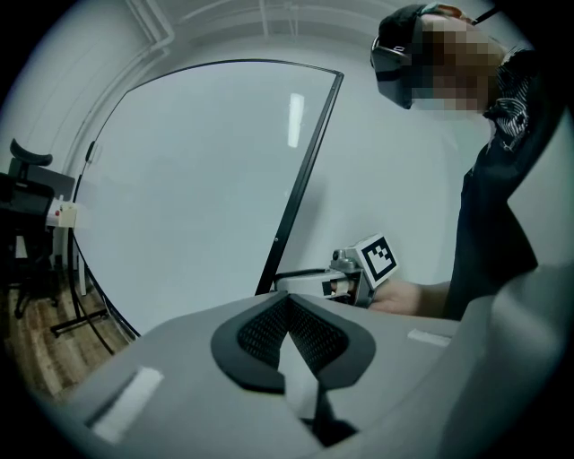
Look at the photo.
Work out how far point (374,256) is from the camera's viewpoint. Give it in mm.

177 mm

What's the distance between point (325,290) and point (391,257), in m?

0.114 m

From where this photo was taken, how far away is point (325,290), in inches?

7.2 in

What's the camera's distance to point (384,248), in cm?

18.1 cm

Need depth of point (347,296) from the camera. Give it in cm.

17.8 cm

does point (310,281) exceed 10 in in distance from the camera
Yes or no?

no

